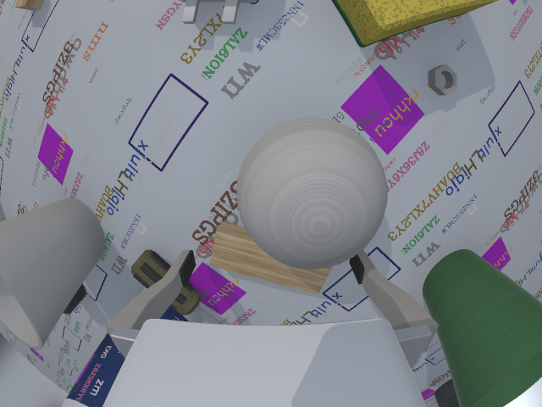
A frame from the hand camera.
teleop check: sideways distance from claw to the cup at (490, 330)?
=> It's 0.115 m right.
teleop check: sideways distance from claw to the ball at (312, 192)?
=> It's 0.014 m right.
teleop check: sideways distance from claw to the cup at (35, 264)?
=> It's 0.129 m left.
teleop check: sideways distance from claw to the surface at (388, 153)?
=> It's 0.068 m right.
teleop check: sideways distance from claw to the screwdriver at (156, 270)?
=> It's 0.077 m left.
teleop check: sideways distance from claw to the block at (257, 263)?
=> It's 0.008 m left.
